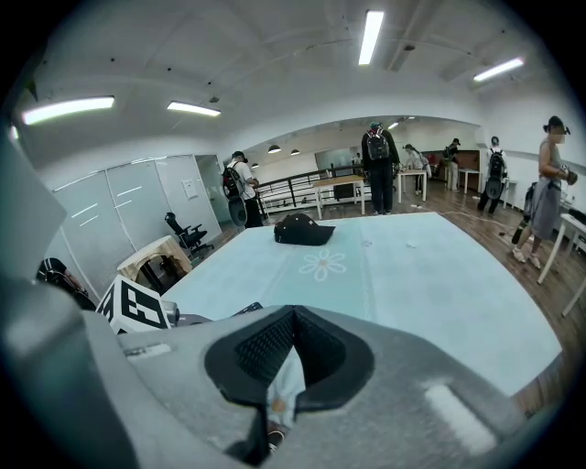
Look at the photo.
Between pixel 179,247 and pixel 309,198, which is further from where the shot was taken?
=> Pixel 309,198 is further.
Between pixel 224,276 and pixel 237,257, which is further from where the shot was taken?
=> Pixel 237,257 is further.
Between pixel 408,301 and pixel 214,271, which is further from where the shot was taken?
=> Pixel 214,271 is further.
